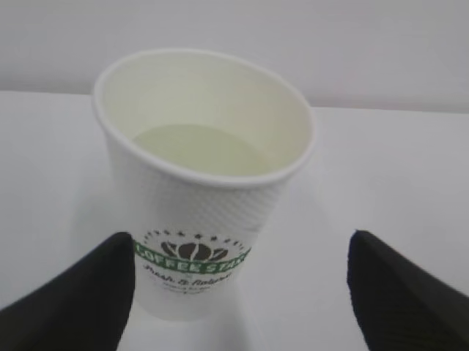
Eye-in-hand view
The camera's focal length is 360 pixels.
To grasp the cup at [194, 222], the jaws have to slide left.
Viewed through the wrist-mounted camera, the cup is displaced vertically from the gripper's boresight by 0.4 inches up.
